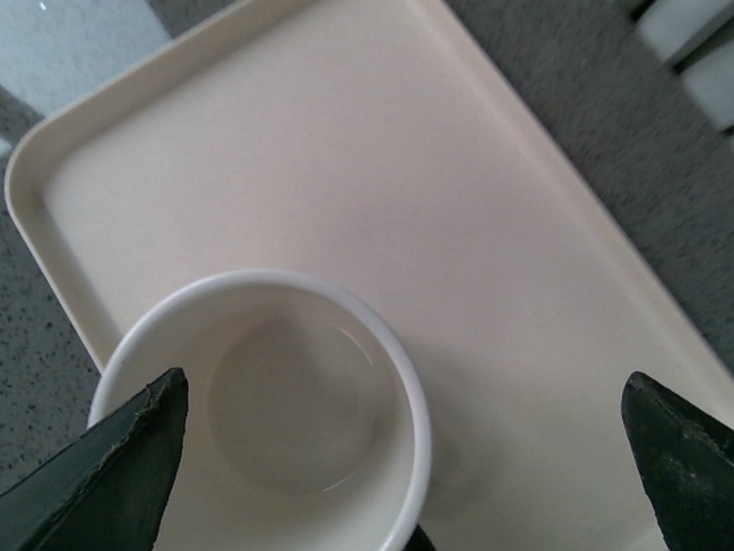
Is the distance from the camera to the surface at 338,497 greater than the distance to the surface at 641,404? yes
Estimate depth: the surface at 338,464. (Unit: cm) 22.5 centimetres
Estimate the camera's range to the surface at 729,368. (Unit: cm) 23.3 centimetres
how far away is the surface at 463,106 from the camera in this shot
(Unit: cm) 25.0 centimetres
